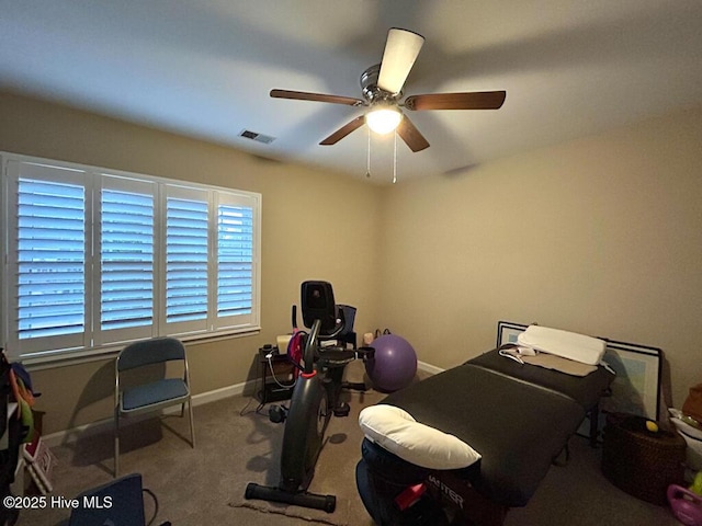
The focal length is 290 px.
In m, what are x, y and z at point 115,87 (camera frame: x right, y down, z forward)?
(-1.51, -1.13, 1.83)

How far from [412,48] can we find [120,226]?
96.0 inches

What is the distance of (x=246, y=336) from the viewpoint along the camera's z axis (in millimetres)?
2996

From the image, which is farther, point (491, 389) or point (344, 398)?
point (344, 398)

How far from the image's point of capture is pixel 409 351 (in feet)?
9.87

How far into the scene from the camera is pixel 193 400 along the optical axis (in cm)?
268

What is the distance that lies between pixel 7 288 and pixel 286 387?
2.16 meters

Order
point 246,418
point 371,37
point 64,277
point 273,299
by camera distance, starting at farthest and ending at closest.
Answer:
point 273,299 > point 246,418 > point 64,277 > point 371,37

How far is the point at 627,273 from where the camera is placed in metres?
2.20

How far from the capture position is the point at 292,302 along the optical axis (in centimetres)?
332

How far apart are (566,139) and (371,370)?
279 centimetres

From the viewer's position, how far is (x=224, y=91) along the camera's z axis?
1860mm

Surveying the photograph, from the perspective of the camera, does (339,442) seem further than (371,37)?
Yes

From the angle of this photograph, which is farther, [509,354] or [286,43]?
[509,354]

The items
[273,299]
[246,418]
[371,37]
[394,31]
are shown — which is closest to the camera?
[394,31]

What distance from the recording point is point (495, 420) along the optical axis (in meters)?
1.40

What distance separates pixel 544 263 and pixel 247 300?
292 centimetres

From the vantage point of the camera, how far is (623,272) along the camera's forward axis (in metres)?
2.22

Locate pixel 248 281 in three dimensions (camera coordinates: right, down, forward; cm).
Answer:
(-107, 19, 299)

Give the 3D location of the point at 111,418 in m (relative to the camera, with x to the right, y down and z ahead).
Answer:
(-1.92, 1.24, 2.29)

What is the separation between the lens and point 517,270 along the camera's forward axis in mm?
2820

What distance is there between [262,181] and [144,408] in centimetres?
222

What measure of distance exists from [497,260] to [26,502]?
383 cm
